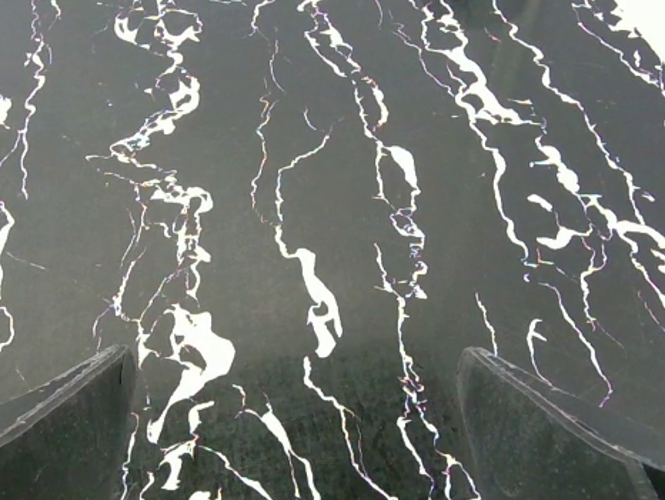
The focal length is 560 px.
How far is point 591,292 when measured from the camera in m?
0.236

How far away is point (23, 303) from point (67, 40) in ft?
0.590

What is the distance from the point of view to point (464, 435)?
0.674 feet

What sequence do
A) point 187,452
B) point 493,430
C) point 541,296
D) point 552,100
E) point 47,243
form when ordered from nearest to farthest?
point 493,430
point 187,452
point 541,296
point 47,243
point 552,100

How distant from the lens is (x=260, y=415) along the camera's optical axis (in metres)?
0.211

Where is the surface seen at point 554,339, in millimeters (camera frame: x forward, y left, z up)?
(225, -88, -36)

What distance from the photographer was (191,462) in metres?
0.202

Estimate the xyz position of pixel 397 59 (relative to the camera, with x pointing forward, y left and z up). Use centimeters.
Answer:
(31.7, -3.5, 10.4)

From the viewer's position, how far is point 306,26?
0.334 meters

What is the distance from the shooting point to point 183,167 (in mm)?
280

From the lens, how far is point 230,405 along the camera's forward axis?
21.3 centimetres

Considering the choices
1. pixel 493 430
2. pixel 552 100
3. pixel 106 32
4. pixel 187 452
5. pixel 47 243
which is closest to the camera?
pixel 493 430

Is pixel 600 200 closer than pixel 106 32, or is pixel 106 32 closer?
pixel 600 200

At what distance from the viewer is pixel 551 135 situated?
0.283m

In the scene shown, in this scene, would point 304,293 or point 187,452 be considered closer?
point 187,452

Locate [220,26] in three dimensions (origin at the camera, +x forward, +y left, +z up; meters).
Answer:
(0.338, 0.067, 0.132)

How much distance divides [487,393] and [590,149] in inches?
7.66

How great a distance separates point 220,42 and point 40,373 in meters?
0.210

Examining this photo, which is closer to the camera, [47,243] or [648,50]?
[47,243]

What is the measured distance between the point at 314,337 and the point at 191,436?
6.2cm

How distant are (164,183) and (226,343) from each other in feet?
0.308

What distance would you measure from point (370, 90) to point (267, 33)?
7.7 centimetres

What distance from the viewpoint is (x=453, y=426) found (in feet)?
0.680
